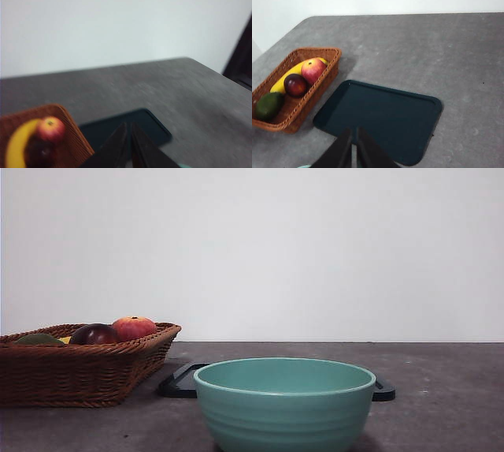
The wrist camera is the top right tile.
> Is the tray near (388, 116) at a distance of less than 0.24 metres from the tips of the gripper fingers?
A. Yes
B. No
B
